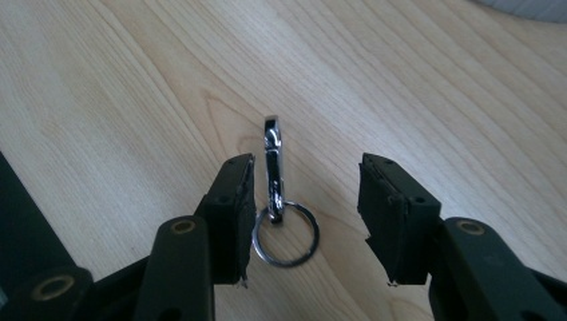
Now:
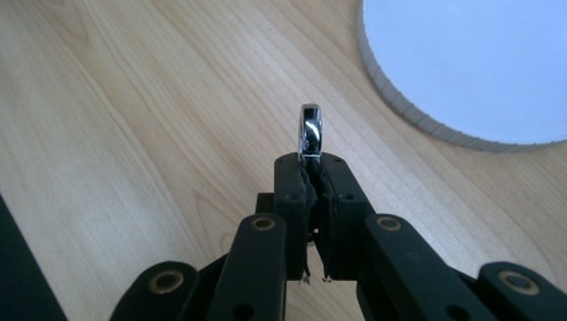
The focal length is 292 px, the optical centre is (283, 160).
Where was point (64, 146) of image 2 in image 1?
[43, 49]
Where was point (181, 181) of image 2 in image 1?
[186, 80]
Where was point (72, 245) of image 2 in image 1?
[62, 161]
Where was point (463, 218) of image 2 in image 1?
[535, 104]
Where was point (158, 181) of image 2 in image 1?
[158, 82]
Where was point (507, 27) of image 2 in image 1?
out of view
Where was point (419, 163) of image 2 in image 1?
[477, 43]
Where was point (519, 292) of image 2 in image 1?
on the gripper
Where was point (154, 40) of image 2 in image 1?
out of view
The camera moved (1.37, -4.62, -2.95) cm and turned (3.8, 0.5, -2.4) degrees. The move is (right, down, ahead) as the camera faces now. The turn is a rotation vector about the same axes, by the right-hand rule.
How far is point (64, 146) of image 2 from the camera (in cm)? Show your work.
Same point in image 1: (43, 49)
Lens distortion: small
Without the rotation = (43, 49) rotated by (-3.8, -0.5, 2.4) degrees = (49, 60)
Shift in y = 60 - 146 = -86 px
Pixels from centre = 60 - 160 = -100 px
Depth = (focal length · move down - pixels from centre · move ahead) / shift = (292 · (-4.62) - (-100) · (-2.95)) / (-86) = (-1349.04 - 295) / (-86) = -1644.04 / (-86) = 19.1 cm
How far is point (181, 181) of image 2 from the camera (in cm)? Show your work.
Same point in image 1: (186, 80)
Lens distortion: small
Without the rotation = (186, 80) rotated by (-3.8, -0.5, 2.4) degrees = (188, 96)
Shift in y = 96 - 181 = -85 px
Pixels from centre = 96 - 160 = -64 px
Depth = (focal length · move down - pixels from centre · move ahead) / shift = (292 · (-4.62) - (-64) · (-2.95)) / (-85) = (-1349.04 - 188.8) / (-85) = -1537.84 / (-85) = 18.1 cm
